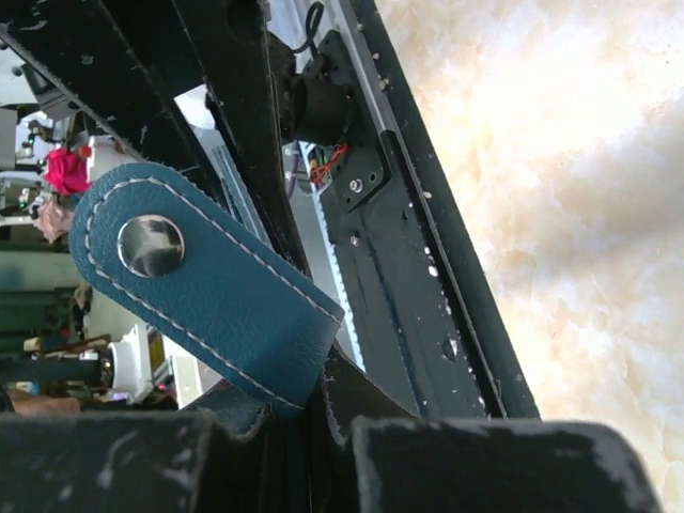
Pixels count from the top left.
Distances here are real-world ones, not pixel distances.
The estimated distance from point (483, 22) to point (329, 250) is 10 in.
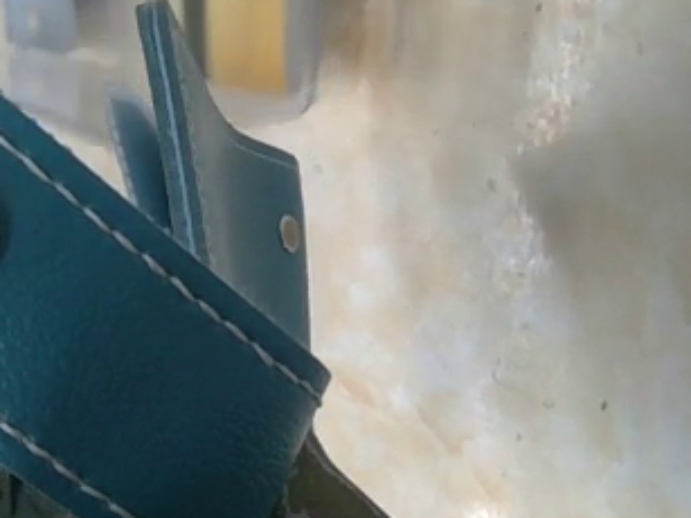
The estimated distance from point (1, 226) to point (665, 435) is 8 in.
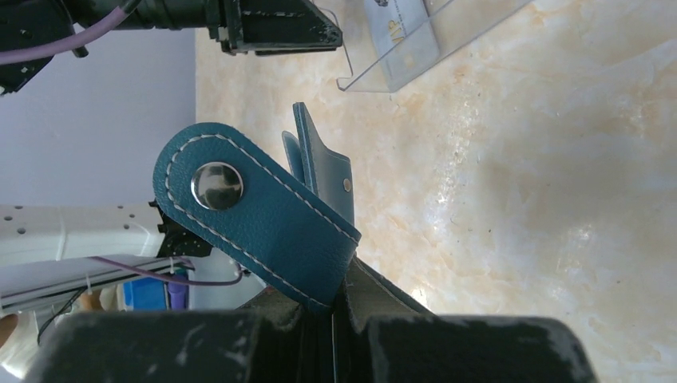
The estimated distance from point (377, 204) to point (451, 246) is 4 in.
